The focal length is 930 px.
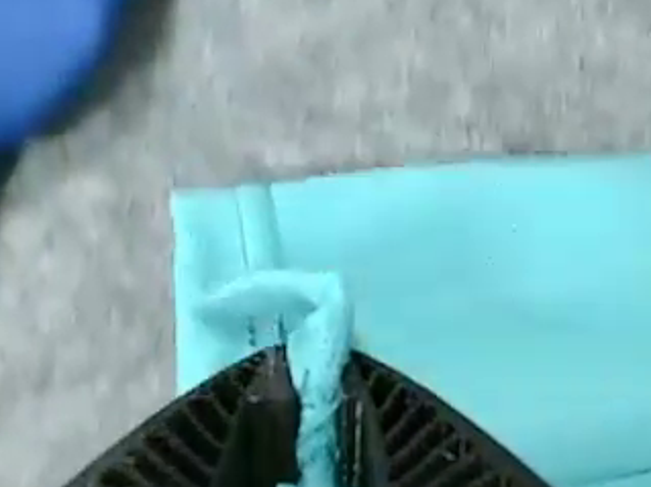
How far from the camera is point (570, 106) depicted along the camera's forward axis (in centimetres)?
19.7

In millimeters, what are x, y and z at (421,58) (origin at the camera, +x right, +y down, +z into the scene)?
(21, -40, 200)

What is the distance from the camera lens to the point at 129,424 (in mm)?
194

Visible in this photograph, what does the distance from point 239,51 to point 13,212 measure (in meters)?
0.061

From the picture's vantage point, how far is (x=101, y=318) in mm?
197

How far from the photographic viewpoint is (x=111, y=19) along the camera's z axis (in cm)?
20.6

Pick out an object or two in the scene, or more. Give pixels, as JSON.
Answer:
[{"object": "teal shirt", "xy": [617, 316]}]

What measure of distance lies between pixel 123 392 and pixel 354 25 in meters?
0.093

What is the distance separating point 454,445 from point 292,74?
0.116m

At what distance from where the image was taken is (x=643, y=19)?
0.653 ft

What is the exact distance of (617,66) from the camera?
19.7 centimetres

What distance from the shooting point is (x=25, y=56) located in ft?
0.666

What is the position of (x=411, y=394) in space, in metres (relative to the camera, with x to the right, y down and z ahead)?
(0.011, 0.019, 0.117)

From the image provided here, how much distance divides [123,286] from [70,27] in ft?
0.191

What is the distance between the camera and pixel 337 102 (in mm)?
200
